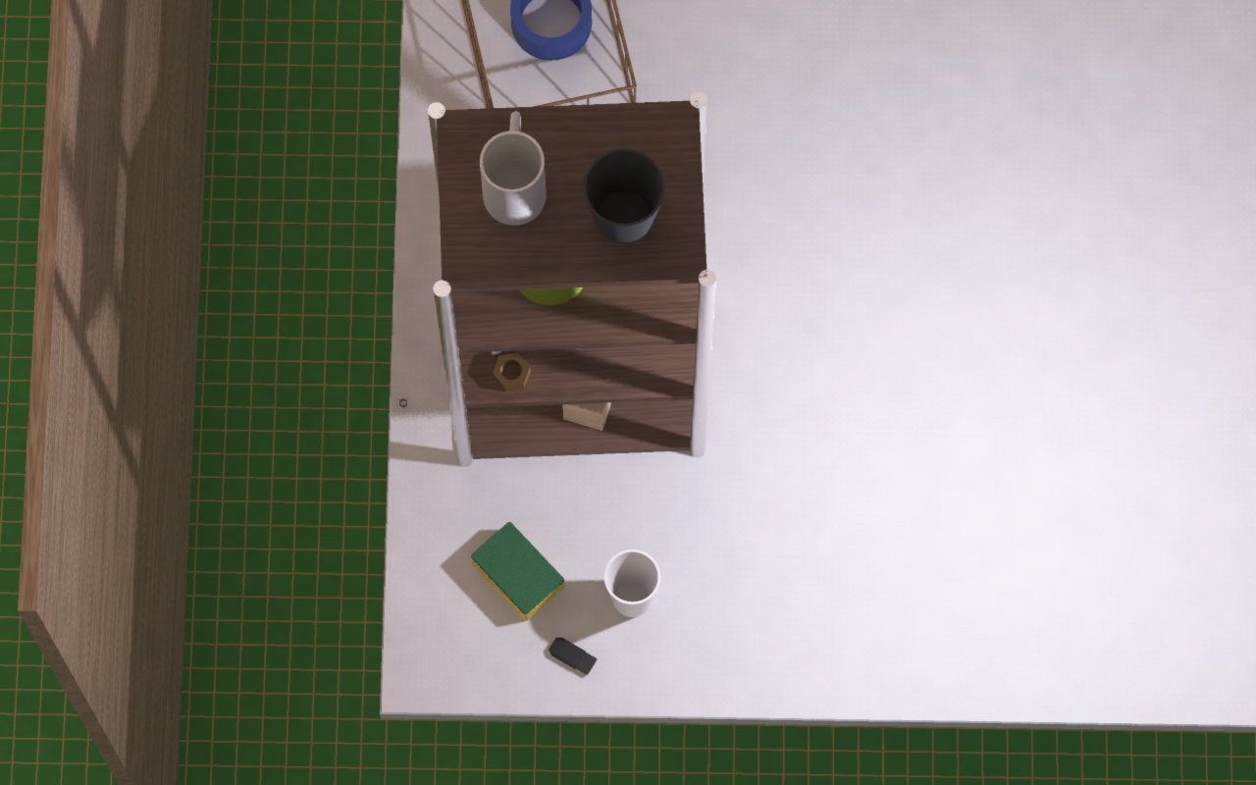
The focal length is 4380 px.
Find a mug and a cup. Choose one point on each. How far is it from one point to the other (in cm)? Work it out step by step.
Mug: pixel (513, 176), depth ≈ 468.5 cm
Cup: pixel (624, 193), depth ≈ 467.9 cm
Gap across the image ≈ 12.0 cm
Depth gap = 468.5 − 467.9 = 0.6 cm
Straight-line distance = √(gap across the image² + depth gap²) = √(12.0² + 0.6²) = 12.0 cm
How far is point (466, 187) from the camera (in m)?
4.685
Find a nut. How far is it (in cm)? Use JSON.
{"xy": [511, 361], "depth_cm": 508.7}
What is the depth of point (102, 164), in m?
5.206
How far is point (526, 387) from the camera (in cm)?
509.1
